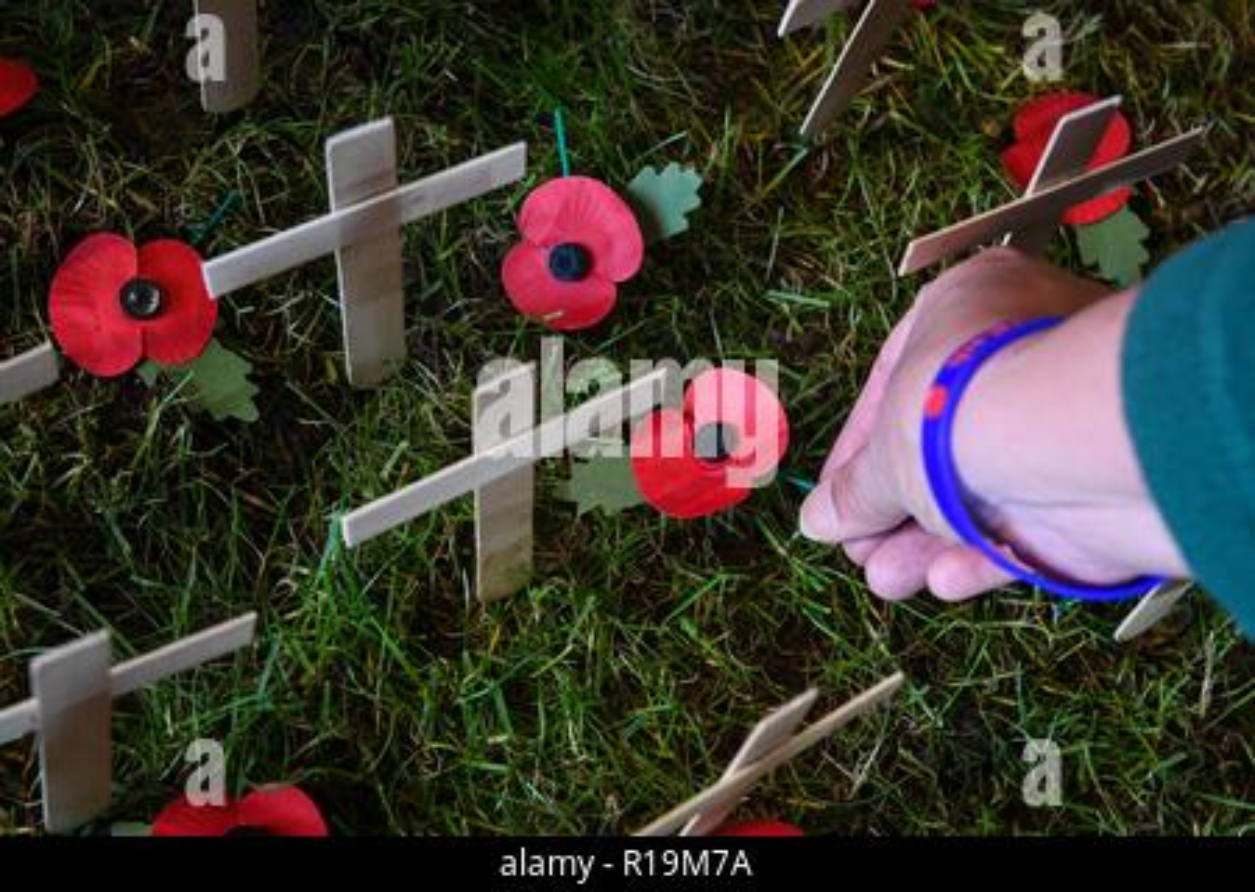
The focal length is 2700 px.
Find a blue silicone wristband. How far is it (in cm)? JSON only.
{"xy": [952, 480], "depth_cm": 70.1}
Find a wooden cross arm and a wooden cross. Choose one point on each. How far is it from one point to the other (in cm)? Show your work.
Wooden cross arm: at (506, 458), depth ~ 78.2 cm
Wooden cross: at (506, 472), depth ~ 78.8 cm
Difference across the image ~ 0.4 cm
Depth difference = 78.8 - 78.2 = 0.6 cm
Total distance = sqrt(difference across the image**2 + depth difference**2) = sqrt(0.4**2 + 0.6**2) = 0.7 cm
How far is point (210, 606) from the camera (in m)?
0.83
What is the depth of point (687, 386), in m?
0.86
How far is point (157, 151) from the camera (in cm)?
85.6
